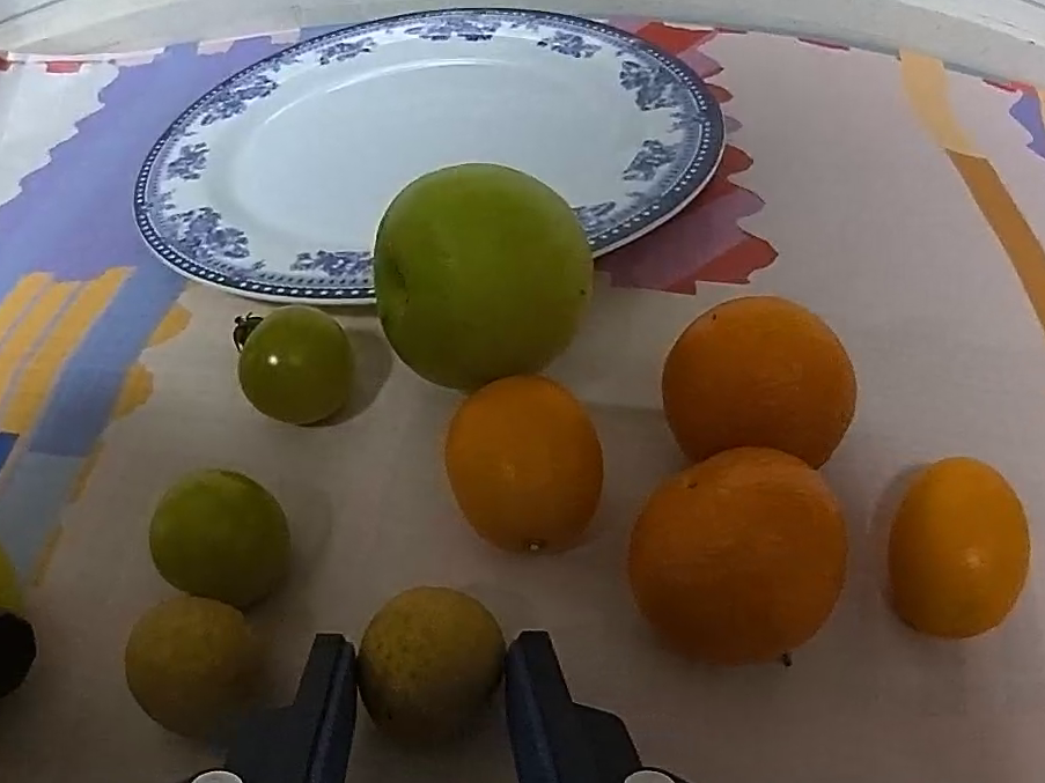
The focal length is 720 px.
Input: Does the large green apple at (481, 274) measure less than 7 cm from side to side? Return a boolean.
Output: true
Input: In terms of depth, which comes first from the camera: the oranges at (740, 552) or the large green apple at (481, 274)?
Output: the oranges
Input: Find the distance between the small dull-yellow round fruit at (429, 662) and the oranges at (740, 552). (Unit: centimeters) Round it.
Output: 5 cm
